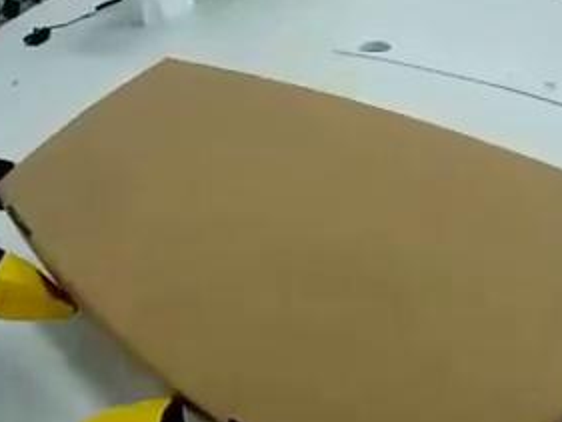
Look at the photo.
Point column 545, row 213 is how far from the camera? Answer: Around 0.129 m.
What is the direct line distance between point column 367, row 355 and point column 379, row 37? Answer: Around 0.503 m.
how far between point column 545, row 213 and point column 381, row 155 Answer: Around 0.068 m.
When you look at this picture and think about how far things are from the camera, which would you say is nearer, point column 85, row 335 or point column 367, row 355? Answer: Point column 367, row 355.
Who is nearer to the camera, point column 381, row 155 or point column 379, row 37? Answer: Point column 381, row 155.
